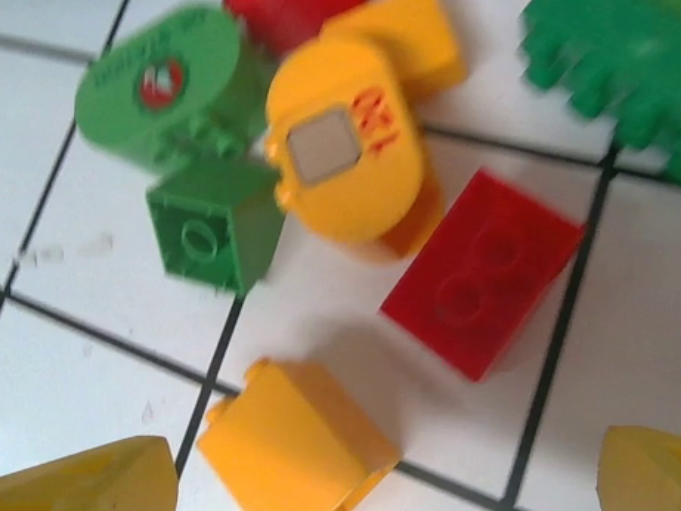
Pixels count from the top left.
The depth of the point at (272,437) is 148 millimetres.
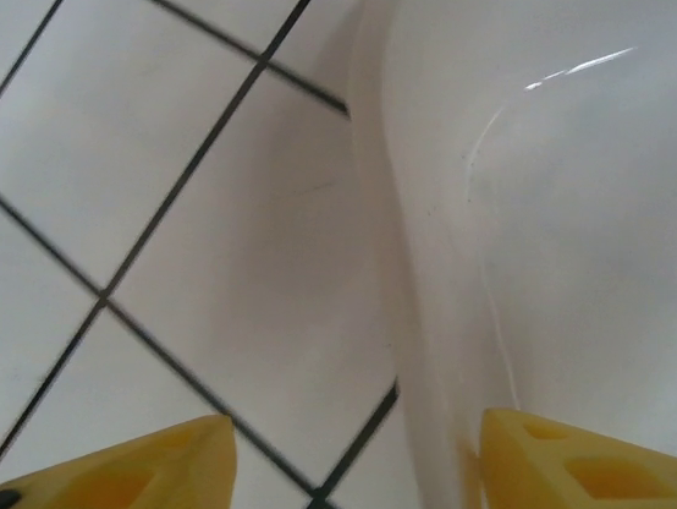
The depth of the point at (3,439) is 172 millimetres.
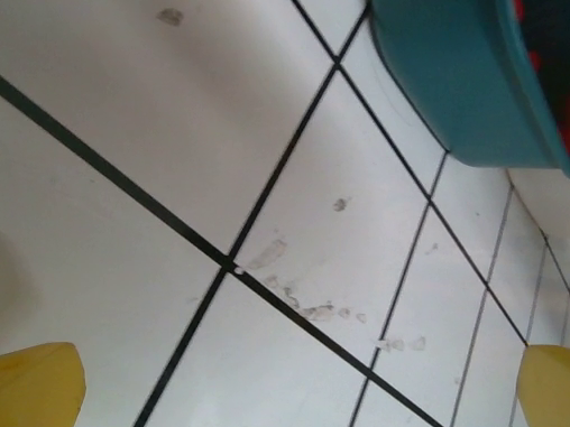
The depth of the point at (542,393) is 85 millimetres.
